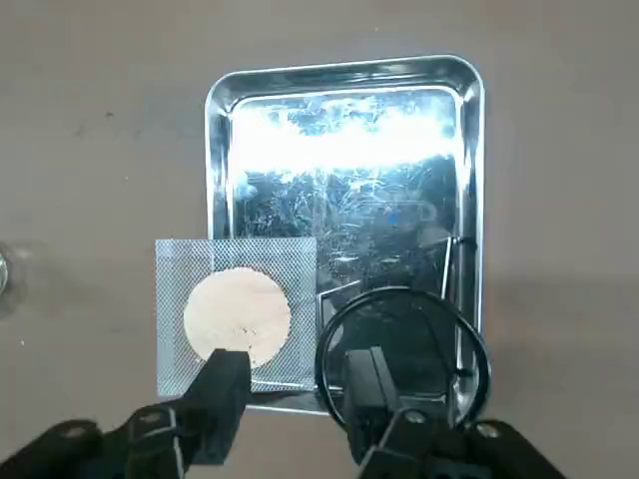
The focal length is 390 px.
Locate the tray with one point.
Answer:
[219,109]

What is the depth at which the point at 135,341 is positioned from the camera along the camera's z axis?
0.349 meters

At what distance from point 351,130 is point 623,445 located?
303 millimetres

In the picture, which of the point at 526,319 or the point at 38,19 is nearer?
the point at 526,319

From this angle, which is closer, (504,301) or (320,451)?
(504,301)

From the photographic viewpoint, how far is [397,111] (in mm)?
288

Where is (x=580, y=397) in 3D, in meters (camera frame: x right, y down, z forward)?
(0.188, 0.113, 0.279)

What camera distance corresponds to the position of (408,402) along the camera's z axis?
0.297 meters

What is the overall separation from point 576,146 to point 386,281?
6.45 inches

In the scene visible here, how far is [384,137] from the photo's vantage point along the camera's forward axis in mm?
291

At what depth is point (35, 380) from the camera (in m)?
0.374

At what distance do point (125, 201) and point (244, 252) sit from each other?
126 millimetres

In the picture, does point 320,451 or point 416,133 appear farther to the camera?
point 320,451

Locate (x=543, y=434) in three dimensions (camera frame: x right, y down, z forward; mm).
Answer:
(165, 143, 286)

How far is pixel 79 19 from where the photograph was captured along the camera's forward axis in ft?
1.099

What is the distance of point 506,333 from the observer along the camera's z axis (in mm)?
286

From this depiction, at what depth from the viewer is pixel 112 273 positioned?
0.348 m

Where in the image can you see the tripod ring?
[404,346]

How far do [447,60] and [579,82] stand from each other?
0.307ft
